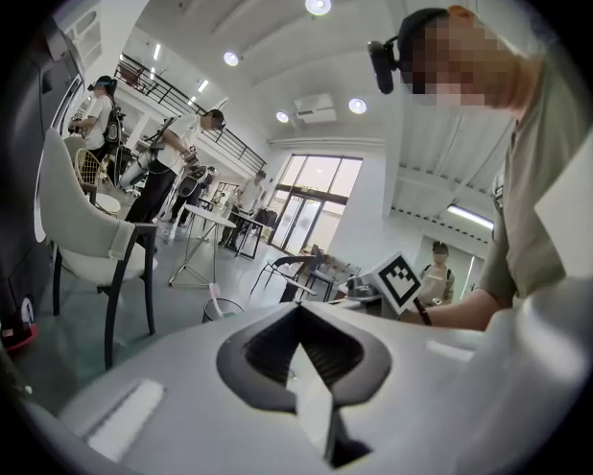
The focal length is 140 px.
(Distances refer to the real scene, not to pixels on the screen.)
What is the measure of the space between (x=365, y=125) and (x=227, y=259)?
5.420m

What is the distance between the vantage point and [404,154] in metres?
1.676

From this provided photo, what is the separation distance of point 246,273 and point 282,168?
4.839 metres

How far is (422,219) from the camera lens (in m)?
3.059

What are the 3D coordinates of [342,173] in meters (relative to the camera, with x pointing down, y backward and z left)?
(-2.171, -4.539, -1.545)

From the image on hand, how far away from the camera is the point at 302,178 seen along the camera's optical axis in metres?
5.243

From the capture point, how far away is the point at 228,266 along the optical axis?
1.965 metres

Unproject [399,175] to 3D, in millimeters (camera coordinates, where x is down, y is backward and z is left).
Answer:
(-1008, -1967, -1687)

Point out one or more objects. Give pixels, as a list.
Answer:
- white chair [83, 230]

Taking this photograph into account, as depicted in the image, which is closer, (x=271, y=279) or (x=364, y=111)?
(x=271, y=279)

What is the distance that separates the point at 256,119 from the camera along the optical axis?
469.1cm

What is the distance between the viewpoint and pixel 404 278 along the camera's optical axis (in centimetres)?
16.0

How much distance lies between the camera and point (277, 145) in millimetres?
5674

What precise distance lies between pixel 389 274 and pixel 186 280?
4.996 ft

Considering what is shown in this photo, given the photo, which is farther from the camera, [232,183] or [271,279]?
[232,183]

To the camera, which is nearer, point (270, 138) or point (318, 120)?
point (318, 120)

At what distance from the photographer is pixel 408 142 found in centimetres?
145.2

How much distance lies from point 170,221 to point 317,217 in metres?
3.971
